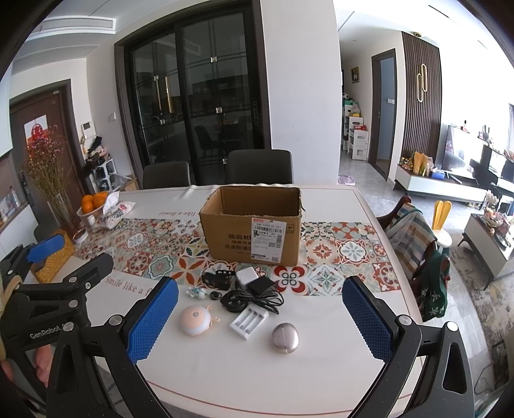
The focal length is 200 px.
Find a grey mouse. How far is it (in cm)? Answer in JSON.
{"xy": [284, 337], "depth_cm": 31.6}
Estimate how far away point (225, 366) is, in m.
0.295
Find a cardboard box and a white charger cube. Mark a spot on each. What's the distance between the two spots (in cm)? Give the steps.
Cardboard box: pixel (243, 219), depth ≈ 43.1 cm
White charger cube: pixel (247, 275), depth ≈ 45.0 cm
Offset in the image plane ≈ 12.8 cm
Depth offset = 45.0 − 43.1 = 1.9 cm
Distance = √(offset in the image plane² + depth offset²) = √(12.8² + 1.9²) = 12.9 cm
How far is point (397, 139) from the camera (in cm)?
210.6
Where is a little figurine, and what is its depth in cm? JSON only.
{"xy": [195, 292], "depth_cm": 42.0}
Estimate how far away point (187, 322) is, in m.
0.347
